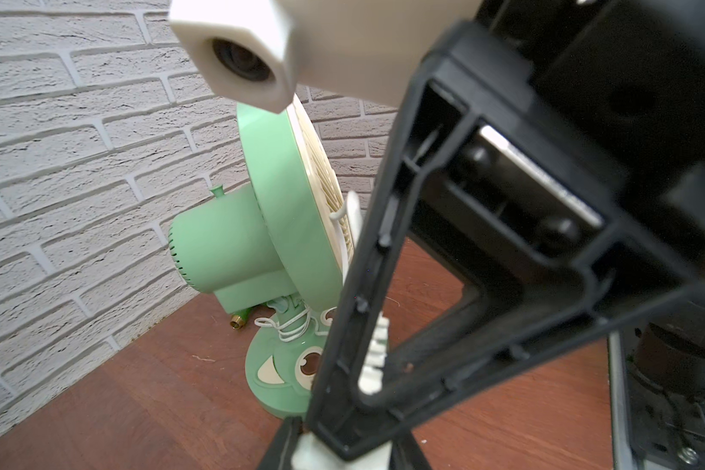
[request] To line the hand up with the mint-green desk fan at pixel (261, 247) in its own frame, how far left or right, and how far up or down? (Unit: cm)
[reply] 8.5 cm to the left / 3.3 cm down
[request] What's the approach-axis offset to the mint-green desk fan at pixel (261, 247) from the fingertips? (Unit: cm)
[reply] 20.0 cm
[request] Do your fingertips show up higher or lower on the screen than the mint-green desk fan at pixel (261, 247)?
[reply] lower
